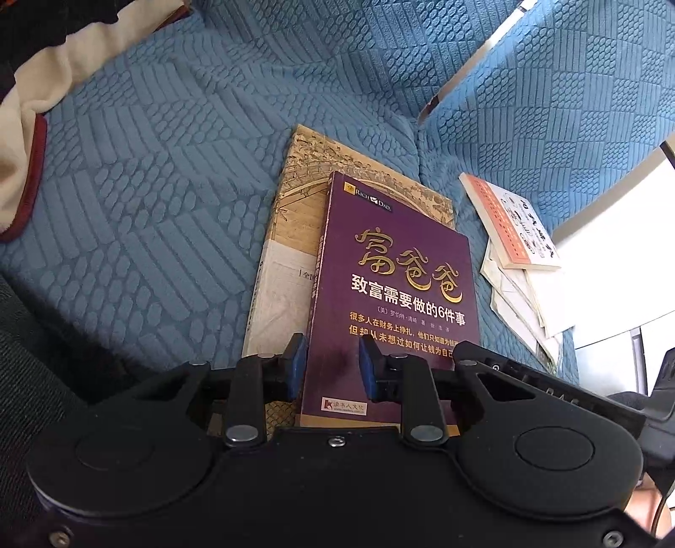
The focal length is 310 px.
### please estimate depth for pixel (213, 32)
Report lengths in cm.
Pixel (213, 32) sits about 27.5 cm away.

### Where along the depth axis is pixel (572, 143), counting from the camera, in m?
About 0.360 m from the camera.

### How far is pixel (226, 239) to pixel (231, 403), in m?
~0.141 m

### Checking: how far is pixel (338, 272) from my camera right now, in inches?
About 7.6 in from the camera.

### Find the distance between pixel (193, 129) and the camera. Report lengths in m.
Close to 0.212 m.

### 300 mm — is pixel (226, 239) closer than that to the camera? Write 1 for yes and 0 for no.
1

